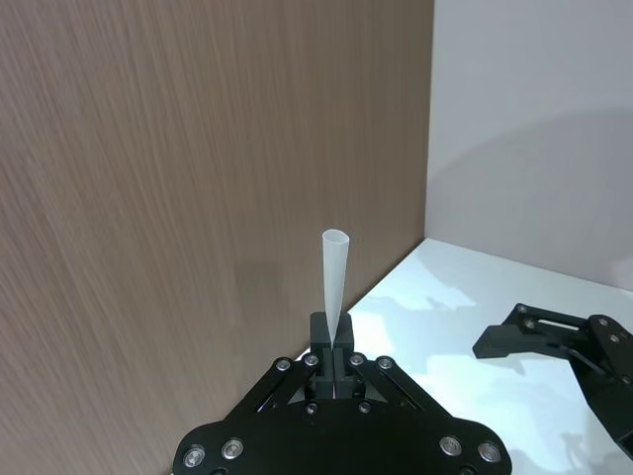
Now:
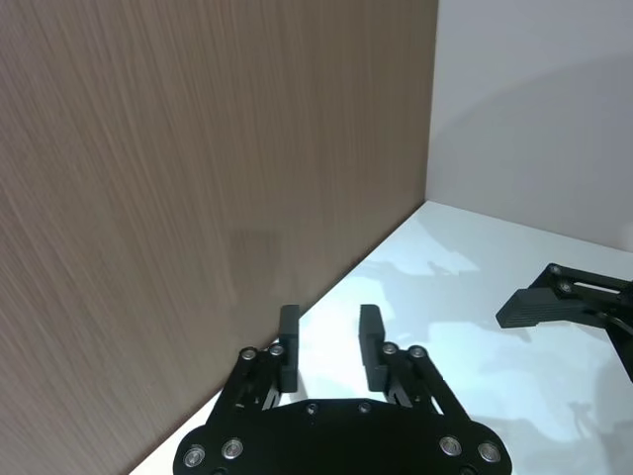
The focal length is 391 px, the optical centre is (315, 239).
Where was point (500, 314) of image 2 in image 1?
[476, 346]
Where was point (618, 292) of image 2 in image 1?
[577, 328]
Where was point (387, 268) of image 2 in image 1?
[388, 303]
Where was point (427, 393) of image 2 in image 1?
moved
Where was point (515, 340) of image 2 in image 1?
[511, 374]
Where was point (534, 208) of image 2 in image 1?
[527, 246]
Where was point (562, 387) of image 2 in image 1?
[554, 418]
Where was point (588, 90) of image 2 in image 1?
[570, 140]
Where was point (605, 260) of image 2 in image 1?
[596, 296]
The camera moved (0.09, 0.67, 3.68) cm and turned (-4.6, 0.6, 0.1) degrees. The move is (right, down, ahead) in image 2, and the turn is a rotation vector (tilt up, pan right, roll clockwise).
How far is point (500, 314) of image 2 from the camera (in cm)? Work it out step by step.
Same point in image 1: (476, 346)
Lens distortion: small
With the camera's turn undone = (476, 346) rotated by (4.6, -0.6, -0.1) degrees = (468, 312)
Disparity in x = 468 − 500 = -32 px
Pixels from centre = 468 − 315 = 153 px
Depth = (focal length × move right − pixels from centre × move ahead) ÷ disparity = (391 × 0.09 − 153 × 3.68) ÷ (-32) = (35.19 − 563.04) ÷ (-32) = -527.85 ÷ (-32) = 16.5 cm
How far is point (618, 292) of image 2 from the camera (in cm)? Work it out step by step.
Same point in image 1: (577, 328)
Lens distortion: small
With the camera's turn undone = (577, 328) rotated by (4.6, -0.6, -0.1) degrees = (567, 295)
Disparity in x = 567 − 618 = -51 px
Pixels from centre = 567 − 315 = 252 px
Depth = (focal length × move right − pixels from centre × move ahead) ÷ disparity = (391 × 0.09 − 252 × 3.68) ÷ (-51) = (35.19 − 927.36) ÷ (-51) = -892.17 ÷ (-51) = 17.5 cm
